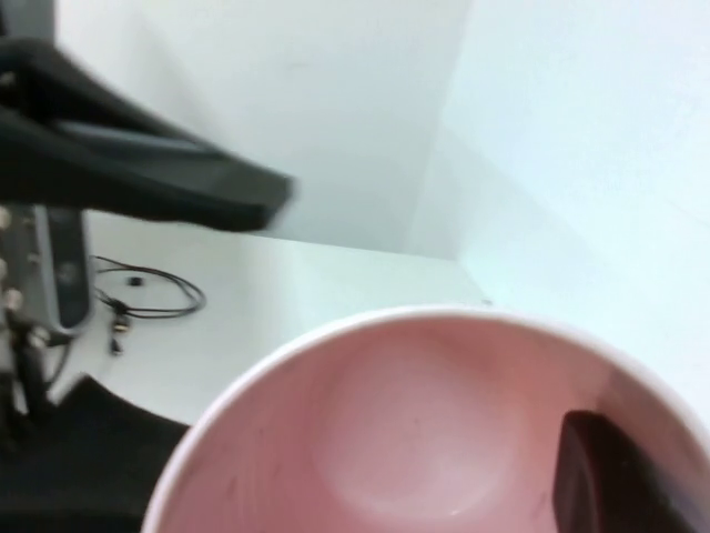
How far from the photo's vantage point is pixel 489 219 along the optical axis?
1060mm

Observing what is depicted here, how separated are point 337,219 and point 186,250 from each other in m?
0.37

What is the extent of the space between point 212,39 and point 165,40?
0.07m

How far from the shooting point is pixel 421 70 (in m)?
1.22

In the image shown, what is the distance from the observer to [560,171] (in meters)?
0.88

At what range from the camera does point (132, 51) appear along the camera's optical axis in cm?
108.9

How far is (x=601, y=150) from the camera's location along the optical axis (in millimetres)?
800

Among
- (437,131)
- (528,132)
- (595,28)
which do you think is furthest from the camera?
(437,131)

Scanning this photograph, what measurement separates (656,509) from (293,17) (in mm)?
1141

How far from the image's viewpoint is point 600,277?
31.43 inches

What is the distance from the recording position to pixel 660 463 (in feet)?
0.33

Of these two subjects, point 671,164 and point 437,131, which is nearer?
point 671,164

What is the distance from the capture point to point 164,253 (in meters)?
1.03

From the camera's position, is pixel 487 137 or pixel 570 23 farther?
pixel 487 137

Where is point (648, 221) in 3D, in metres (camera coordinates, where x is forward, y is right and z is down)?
(0.724, 0.324, -0.056)

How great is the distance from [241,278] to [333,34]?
46.0 centimetres

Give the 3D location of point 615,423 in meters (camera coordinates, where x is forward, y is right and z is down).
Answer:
(0.106, 0.042, 0.024)

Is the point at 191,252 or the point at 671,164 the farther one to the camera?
the point at 191,252

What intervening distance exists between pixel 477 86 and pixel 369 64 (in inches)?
8.00

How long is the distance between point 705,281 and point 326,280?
557 mm

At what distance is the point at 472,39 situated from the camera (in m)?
1.13

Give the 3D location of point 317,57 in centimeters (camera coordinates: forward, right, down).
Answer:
(116.2, -4.9, -37.4)

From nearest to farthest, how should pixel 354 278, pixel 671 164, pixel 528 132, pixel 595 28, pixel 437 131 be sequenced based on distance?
1. pixel 671 164
2. pixel 595 28
3. pixel 528 132
4. pixel 354 278
5. pixel 437 131
